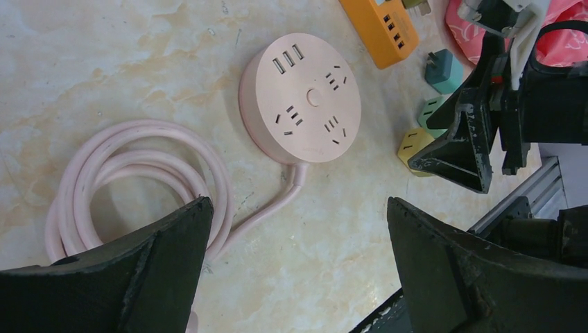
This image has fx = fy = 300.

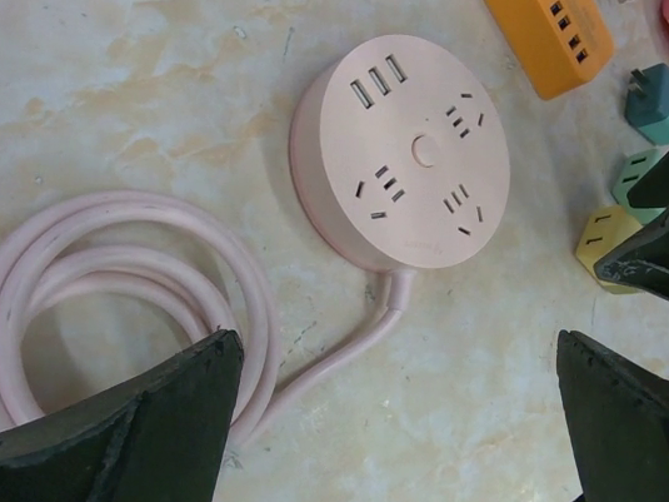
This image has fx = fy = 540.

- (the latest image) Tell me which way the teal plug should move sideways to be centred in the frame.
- left
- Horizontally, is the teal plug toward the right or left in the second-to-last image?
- right
